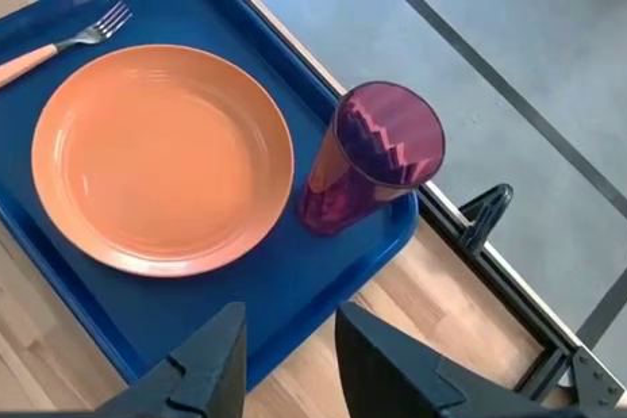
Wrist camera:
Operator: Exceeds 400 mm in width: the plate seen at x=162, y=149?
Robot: No
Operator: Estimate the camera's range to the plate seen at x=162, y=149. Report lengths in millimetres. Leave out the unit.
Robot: 457
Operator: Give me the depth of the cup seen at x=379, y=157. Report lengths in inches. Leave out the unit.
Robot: 12.7
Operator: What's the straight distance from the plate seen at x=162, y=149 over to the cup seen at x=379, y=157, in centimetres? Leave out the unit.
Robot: 23.3
